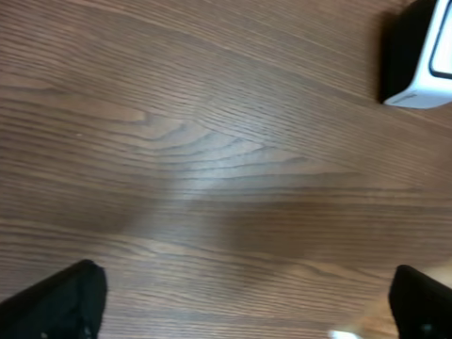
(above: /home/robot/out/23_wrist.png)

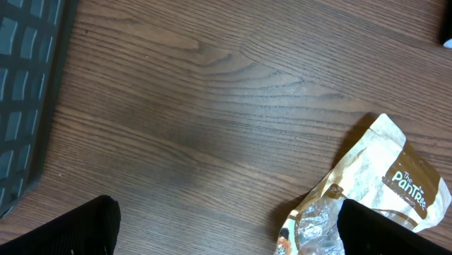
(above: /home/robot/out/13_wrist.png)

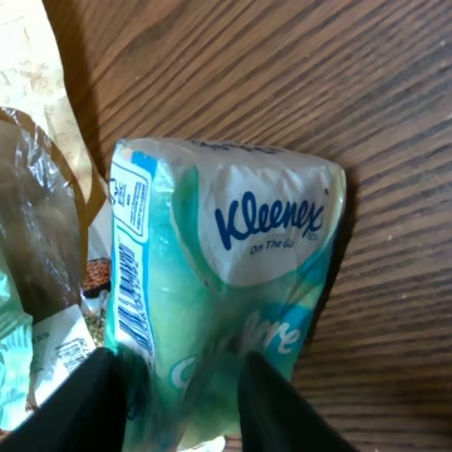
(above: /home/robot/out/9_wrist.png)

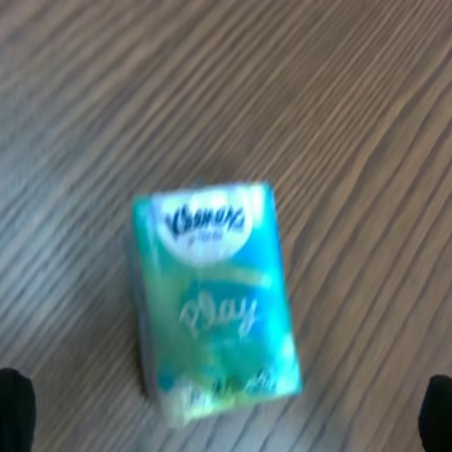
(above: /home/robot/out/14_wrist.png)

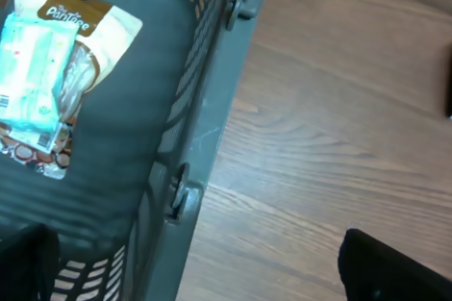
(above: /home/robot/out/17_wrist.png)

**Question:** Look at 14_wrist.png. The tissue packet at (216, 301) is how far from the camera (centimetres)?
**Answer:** Around 13.4 cm.

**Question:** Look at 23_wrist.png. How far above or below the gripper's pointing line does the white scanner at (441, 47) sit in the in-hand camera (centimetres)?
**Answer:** Up: 4.7 cm.

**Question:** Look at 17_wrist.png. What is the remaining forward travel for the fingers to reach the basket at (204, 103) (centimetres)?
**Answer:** Around 8.1 cm.

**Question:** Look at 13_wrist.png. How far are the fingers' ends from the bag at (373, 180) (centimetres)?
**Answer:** Around 23.6 cm.

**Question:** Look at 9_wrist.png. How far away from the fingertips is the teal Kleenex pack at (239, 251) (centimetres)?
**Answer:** Around 3.6 cm.

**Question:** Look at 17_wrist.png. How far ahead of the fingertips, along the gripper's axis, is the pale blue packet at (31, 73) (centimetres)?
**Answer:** Around 26.6 cm.

